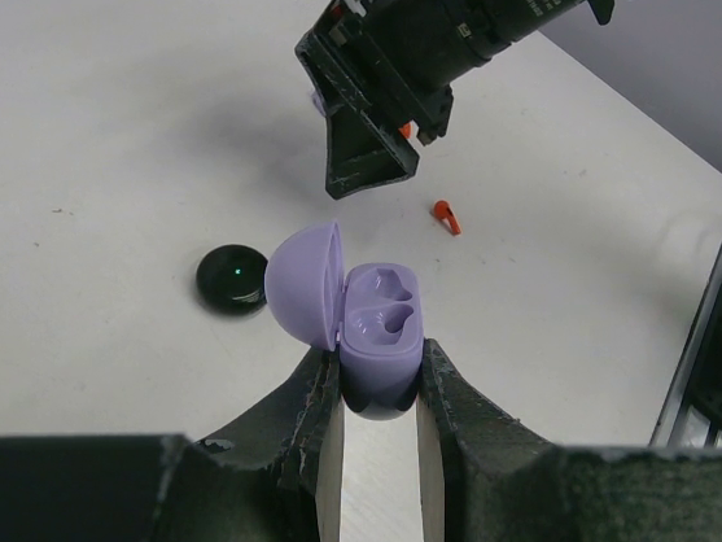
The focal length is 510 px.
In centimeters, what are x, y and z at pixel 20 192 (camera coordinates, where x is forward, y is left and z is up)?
(33.1, 21.6, 5.0)

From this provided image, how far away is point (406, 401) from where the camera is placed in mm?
123

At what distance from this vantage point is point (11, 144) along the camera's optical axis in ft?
1.141

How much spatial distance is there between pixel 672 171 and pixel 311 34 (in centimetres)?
50.6

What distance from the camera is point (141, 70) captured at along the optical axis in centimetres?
42.0

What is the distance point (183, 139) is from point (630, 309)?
403mm

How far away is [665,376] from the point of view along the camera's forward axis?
0.413 metres

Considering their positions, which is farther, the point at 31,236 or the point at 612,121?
the point at 612,121

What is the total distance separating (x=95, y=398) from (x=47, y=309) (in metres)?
0.062

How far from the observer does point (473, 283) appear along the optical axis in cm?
40.3

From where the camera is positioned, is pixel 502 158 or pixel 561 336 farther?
pixel 502 158

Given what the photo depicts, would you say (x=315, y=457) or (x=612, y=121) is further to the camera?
(x=612, y=121)

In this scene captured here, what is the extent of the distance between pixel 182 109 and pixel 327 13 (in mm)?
176

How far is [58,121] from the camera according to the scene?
0.370 meters

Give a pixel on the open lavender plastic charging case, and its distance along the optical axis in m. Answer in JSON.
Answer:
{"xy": [380, 342], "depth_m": 0.121}

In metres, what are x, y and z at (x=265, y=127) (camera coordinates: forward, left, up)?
(0.426, 0.079, 0.118)

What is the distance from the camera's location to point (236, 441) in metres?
0.074

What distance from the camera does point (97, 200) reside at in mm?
344
